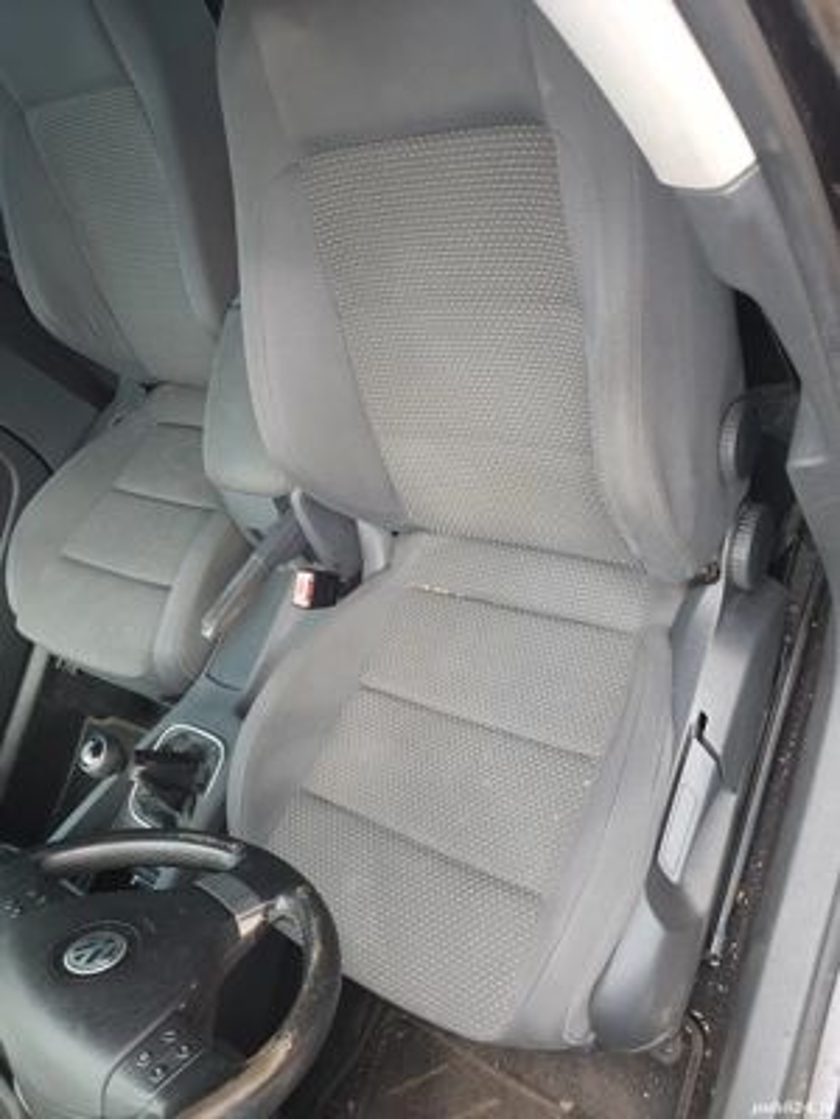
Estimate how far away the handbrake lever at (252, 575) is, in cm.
113.3
